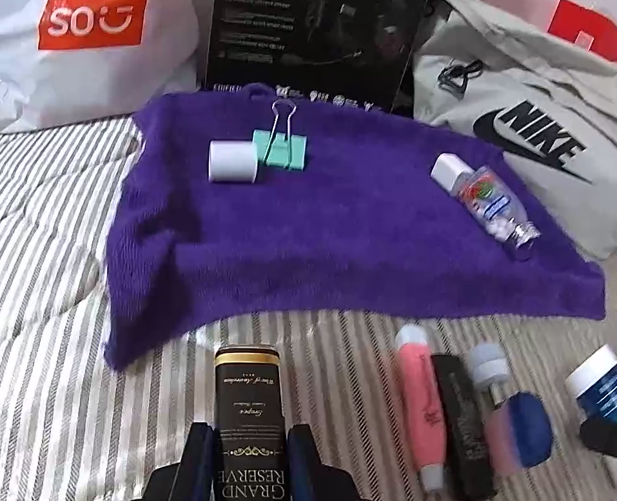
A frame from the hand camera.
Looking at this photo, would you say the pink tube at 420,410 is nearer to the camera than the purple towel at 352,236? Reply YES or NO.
YES.

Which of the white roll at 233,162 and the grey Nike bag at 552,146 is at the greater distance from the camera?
grey Nike bag

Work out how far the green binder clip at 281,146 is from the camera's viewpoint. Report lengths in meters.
0.301

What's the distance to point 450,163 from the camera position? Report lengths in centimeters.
33.8

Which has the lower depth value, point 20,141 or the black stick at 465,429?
black stick at 465,429

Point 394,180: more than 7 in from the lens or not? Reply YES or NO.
YES.

